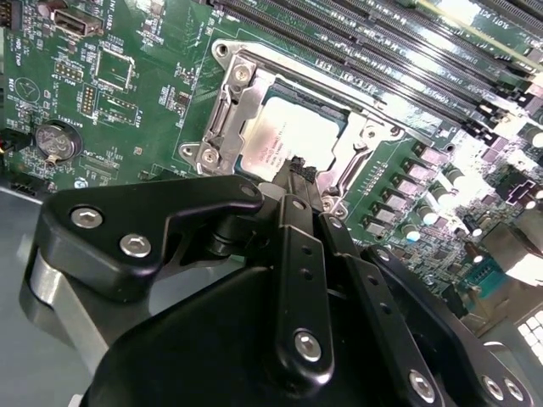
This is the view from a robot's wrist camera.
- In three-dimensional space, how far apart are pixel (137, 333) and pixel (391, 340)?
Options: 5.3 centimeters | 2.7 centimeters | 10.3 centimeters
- 5.3 centimeters
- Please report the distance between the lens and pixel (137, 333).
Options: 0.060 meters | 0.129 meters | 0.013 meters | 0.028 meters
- 0.060 meters
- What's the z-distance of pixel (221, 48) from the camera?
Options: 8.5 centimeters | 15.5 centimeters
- 15.5 centimeters
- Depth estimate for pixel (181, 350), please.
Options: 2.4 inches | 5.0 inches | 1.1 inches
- 2.4 inches
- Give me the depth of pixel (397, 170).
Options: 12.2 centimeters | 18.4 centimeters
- 18.4 centimeters
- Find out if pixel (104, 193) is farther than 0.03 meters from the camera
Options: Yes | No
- Yes
